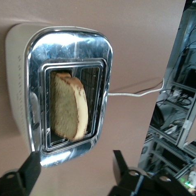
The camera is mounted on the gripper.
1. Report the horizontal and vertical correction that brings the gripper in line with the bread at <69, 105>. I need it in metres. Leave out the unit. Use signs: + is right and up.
-0.014, 0.042
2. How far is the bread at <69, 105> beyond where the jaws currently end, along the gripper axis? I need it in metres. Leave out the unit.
0.068
